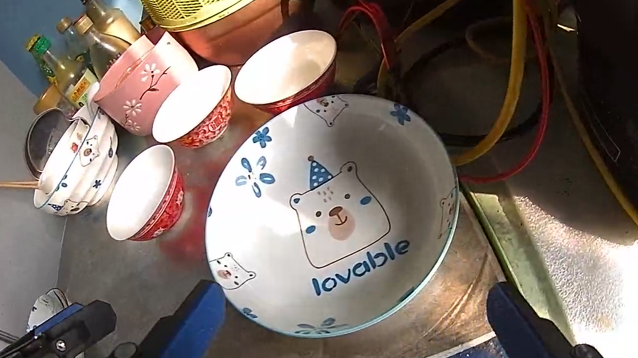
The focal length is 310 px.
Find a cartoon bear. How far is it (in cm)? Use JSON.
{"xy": [343, 218], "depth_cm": 22.8}
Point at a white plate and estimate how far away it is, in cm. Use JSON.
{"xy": [320, 246], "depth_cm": 22.3}
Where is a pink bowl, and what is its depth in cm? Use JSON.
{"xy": [132, 92], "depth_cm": 30.7}
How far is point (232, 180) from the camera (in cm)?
24.9
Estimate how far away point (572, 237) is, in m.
0.17
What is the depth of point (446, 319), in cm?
18.4
